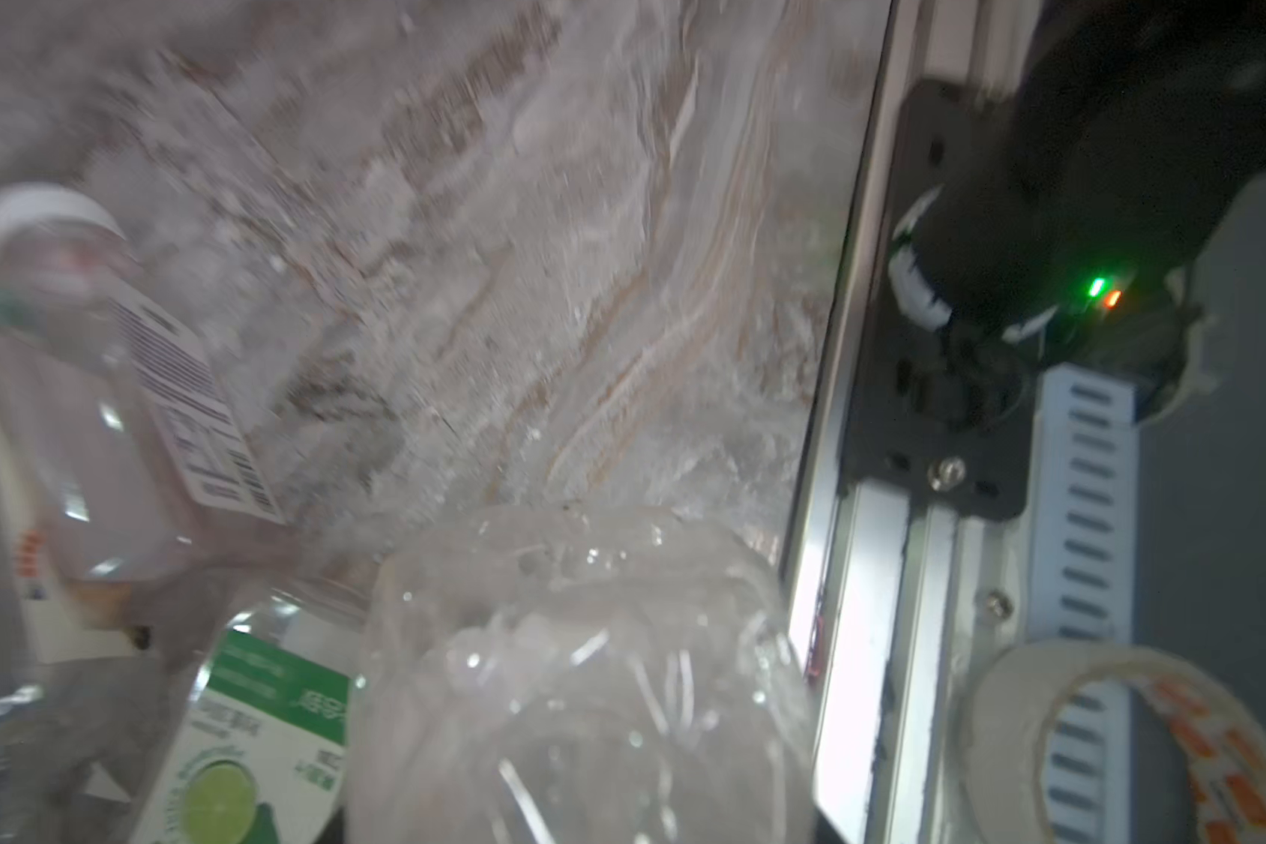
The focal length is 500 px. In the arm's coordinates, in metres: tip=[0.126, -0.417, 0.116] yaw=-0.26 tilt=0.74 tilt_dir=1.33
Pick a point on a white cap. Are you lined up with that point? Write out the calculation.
White cap: at (19, 207)
Going straight down, the gripper lands at: (571, 662)
Error right in the image ~ -0.199 m
Error up in the image ~ 0.151 m
Image right, in the arm's axes = (cos(yaw), sin(yaw)) = (cos(-0.26), sin(-0.26)) = (0.966, -0.257)
Image up, in the arm's axes = (-sin(yaw), cos(yaw)) = (0.257, 0.966)
Move = error right * image right + error up * image up = -0.199 * (0.966, -0.257) + 0.151 * (0.257, 0.966) = (-0.153, 0.197) m
New position = tip + move = (0.126, -0.417) + (-0.153, 0.197) = (-0.027, -0.220) m
Length of the move = sqrt((-0.153)**2 + 0.197**2) = 0.249 m
Lined up (within 0.02 m)? 0.249 >= 0.02, so no
